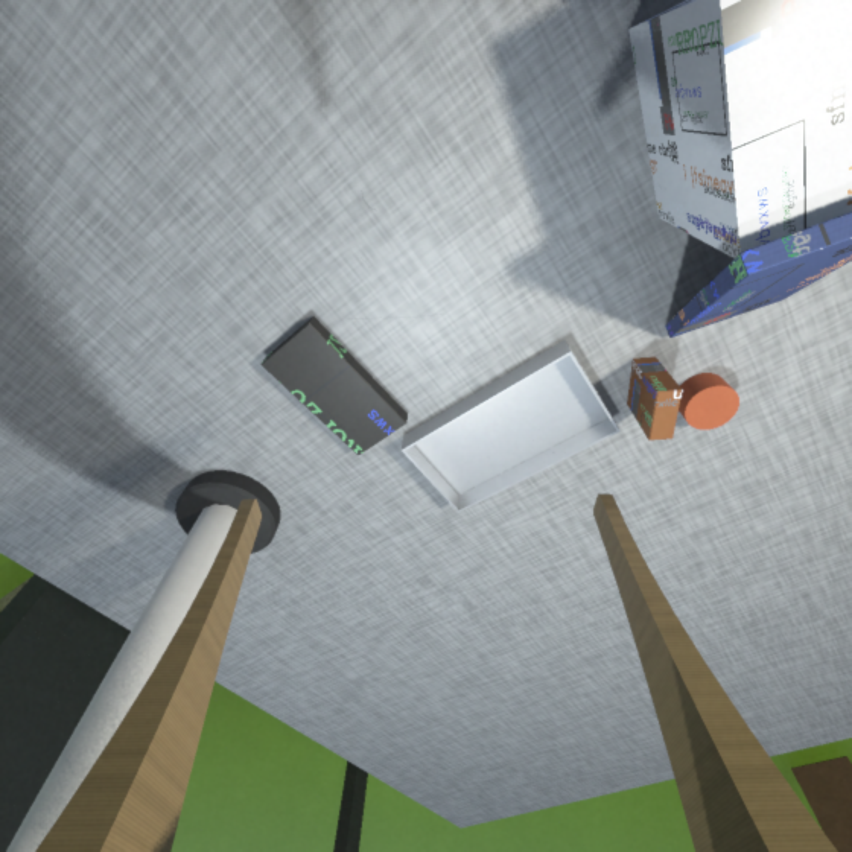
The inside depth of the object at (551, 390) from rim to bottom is 0.7 inches.
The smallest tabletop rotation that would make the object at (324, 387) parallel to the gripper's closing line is 52°.
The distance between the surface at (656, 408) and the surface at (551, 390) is 3.1 inches.
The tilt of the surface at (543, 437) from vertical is 90°.
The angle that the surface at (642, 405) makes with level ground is 90°.
